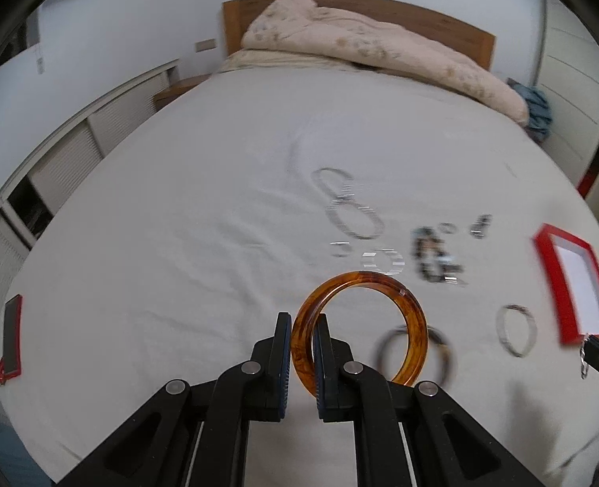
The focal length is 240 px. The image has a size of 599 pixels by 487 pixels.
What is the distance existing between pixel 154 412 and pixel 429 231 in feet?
1.059

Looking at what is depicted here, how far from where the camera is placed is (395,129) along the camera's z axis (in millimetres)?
483

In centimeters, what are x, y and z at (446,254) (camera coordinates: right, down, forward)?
(18.0, 1.1, 26.1)

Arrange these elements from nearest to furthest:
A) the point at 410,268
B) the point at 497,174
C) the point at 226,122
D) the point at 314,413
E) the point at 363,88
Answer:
the point at 314,413, the point at 410,268, the point at 497,174, the point at 226,122, the point at 363,88

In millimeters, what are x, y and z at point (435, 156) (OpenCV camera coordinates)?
(271, -178, 413)

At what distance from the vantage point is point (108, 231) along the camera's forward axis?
30.4 centimetres

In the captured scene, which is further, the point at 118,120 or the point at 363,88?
the point at 118,120

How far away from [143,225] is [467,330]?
0.436m

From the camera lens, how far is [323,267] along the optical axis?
255 millimetres

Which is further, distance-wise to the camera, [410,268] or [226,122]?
[226,122]

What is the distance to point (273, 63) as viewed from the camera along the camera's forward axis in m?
0.990

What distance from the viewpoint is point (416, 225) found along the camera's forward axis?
0.953ft

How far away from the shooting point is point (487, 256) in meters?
0.256

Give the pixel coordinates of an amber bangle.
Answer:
(359, 328)

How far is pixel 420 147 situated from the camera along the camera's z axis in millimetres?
431

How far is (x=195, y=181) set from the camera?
36.4 centimetres

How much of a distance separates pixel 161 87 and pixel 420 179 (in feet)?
5.937

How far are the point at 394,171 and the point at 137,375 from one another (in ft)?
1.464
